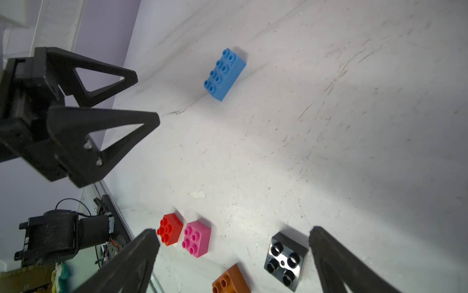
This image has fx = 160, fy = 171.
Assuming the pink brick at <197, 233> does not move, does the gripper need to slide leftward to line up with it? yes
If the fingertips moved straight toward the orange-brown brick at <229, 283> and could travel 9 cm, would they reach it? no
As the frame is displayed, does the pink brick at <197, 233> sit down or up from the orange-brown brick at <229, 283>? up
